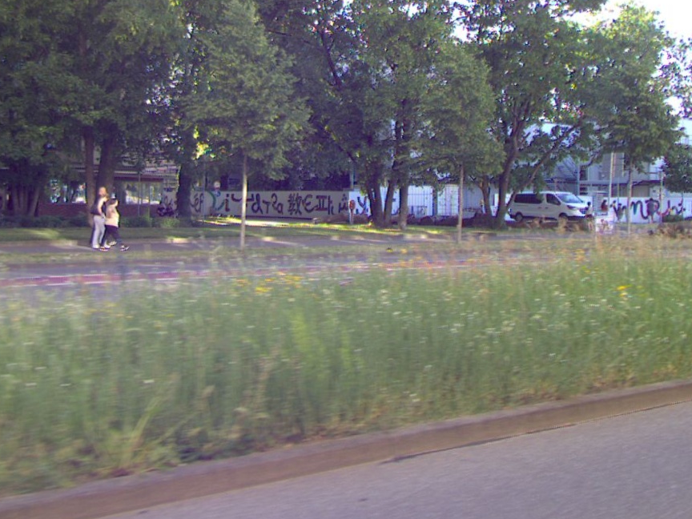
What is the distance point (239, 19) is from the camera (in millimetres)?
22775

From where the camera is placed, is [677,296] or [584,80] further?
[584,80]

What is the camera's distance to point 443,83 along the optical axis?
2789cm

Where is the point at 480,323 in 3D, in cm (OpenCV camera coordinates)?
(100, 45, 623)

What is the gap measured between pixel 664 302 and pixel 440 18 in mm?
26223

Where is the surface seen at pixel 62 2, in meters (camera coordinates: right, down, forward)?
(-9.20, -8.01, 24.21)

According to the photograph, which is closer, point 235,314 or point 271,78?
point 235,314

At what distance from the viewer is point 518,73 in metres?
35.5

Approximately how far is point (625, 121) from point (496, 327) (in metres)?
30.3

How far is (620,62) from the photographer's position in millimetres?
33494

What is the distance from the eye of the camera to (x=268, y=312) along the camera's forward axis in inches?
197

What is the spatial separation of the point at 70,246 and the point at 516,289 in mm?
17842

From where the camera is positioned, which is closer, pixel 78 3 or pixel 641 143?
pixel 78 3

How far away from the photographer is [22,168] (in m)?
43.3

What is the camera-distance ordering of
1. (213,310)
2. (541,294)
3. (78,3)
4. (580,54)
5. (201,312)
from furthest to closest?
(580,54) → (78,3) → (541,294) → (201,312) → (213,310)

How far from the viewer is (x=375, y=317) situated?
6082 millimetres

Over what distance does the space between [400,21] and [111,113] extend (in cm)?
1507

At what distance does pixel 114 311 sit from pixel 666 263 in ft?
17.7

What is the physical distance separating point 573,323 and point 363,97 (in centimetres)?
2840

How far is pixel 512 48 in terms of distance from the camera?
3381 cm

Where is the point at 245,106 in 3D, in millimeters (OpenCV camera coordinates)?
(-2940, -4296, 22523)

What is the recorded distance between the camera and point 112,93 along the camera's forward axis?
2464cm

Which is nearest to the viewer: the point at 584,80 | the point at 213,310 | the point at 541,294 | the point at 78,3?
the point at 213,310
